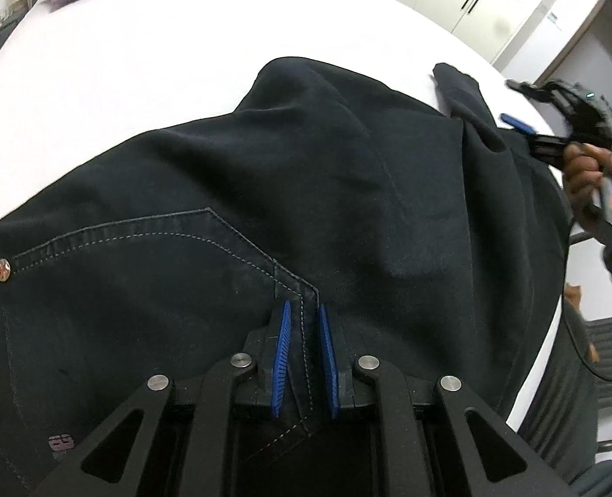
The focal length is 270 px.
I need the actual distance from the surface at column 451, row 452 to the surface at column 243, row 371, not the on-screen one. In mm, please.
67 millimeters
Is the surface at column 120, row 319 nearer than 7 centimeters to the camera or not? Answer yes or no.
no
